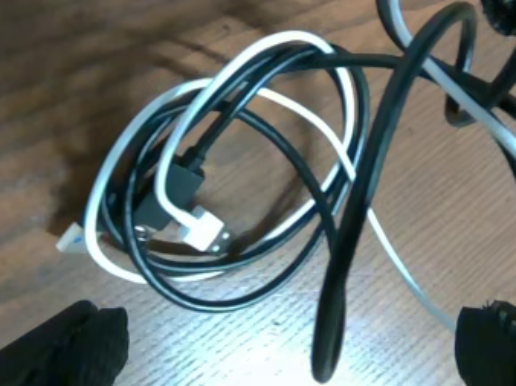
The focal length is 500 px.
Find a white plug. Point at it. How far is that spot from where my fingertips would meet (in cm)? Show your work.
Where the fingertips would meet: pixel (287, 326), depth ≈ 9.5 cm
White plug: pixel (205, 232), depth ≈ 19.3 cm
Forward = object depth - fingertip depth = 19.3 - 9.5 = 9.8 cm
Right of the fingertips ≈ -3.3 cm
Down from the fingertips ≈ -0.2 cm
Total distance = sqrt(forward^2 + right^2 + down^2) = sqrt(9.8^2 + (-3.3)^2 + (-0.2)^2) = 10.3 cm
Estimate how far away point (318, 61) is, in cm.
19.6
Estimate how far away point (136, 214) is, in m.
0.180
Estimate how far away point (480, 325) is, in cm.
8.6
